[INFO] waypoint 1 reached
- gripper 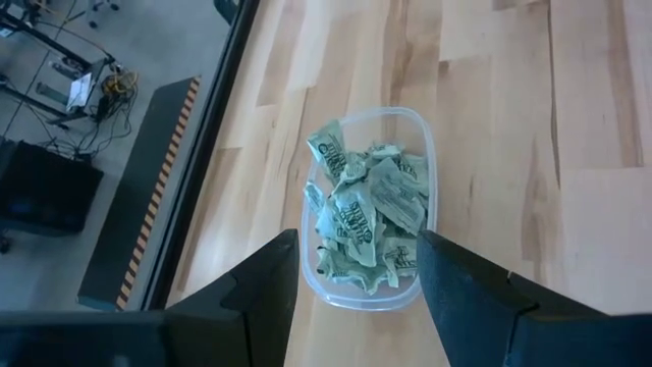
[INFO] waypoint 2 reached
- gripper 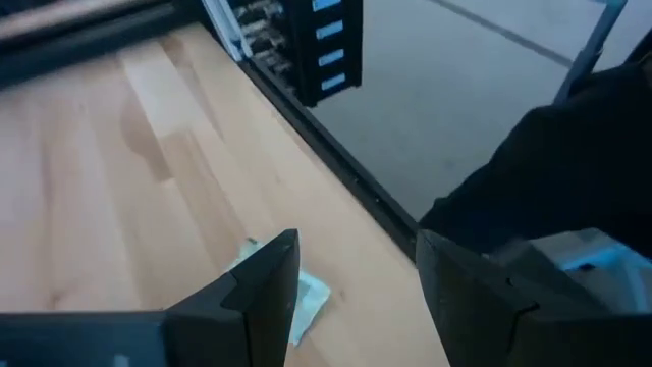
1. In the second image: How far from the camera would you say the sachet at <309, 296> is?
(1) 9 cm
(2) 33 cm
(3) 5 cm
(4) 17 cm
4
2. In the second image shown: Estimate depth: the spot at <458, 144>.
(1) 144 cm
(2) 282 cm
1
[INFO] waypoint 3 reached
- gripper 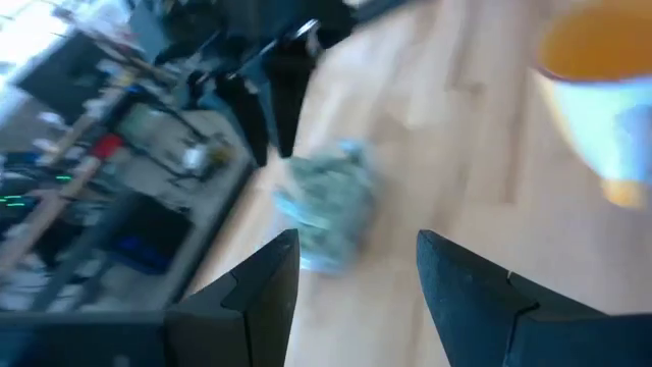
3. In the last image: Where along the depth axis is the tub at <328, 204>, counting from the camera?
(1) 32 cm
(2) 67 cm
1
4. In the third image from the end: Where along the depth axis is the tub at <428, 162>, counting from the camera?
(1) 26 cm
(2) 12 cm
1
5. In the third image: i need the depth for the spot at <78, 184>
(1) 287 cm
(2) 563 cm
1
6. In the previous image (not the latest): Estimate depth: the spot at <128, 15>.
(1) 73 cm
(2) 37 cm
2
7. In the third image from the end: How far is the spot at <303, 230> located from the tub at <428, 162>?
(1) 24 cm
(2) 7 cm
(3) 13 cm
3
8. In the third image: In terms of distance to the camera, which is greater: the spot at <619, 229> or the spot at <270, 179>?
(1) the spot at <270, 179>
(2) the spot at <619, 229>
1
